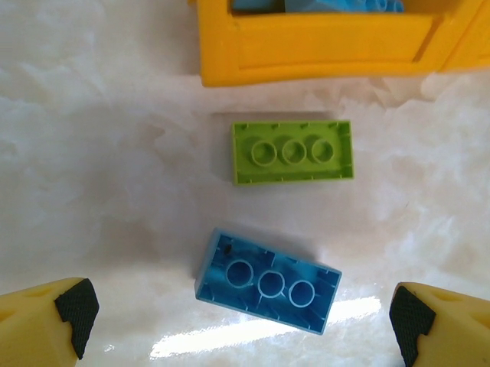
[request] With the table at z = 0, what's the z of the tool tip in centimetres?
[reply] ~6.5 cm.
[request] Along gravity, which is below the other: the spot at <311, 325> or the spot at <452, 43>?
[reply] The spot at <311, 325>.
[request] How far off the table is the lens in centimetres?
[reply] ~15.8 cm.
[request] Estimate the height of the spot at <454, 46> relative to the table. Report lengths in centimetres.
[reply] ~4.2 cm.
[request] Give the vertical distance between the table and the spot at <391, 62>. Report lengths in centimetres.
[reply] ~3.7 cm.
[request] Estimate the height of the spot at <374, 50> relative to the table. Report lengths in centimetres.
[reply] ~4.1 cm.
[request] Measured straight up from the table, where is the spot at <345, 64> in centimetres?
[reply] ~3.7 cm.
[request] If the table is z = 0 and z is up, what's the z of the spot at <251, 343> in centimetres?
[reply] ~0.0 cm.
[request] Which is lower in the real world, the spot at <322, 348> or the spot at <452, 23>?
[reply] The spot at <322, 348>.
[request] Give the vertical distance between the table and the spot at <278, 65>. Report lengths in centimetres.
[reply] ~3.5 cm.
